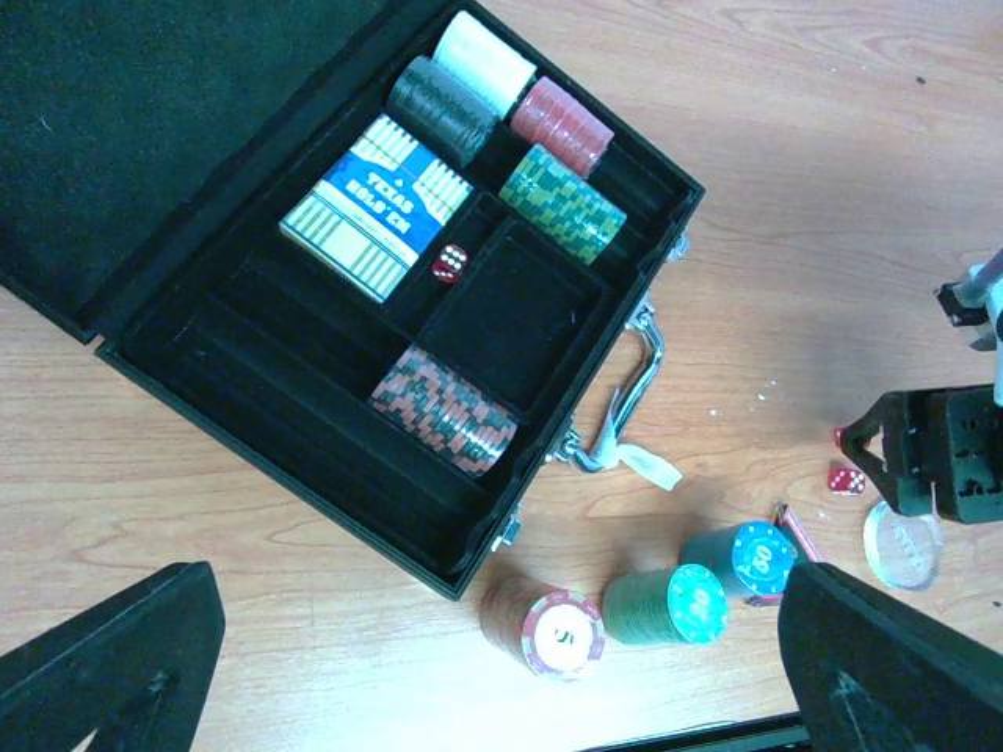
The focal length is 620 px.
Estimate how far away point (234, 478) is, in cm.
30.8
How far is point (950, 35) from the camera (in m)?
0.564
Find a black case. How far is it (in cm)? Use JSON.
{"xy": [168, 126], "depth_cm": 25.9}
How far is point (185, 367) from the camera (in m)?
0.299
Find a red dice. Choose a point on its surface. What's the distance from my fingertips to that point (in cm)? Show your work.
Where the fingertips would meet: at (500, 599), depth: about 9.5 cm
Red dice: at (450, 262), depth: about 34.6 cm
Forward = object depth - fingertip depth = 34.6 - 9.5 = 25.1 cm
Right of the fingertips: about -2.6 cm
Down from the fingertips: about -10.0 cm
Straight-line distance = sqrt(forward^2 + right^2 + down^2) = sqrt(25.1^2 + (-2.6)^2 + (-10.0)^2) = 27.1 cm
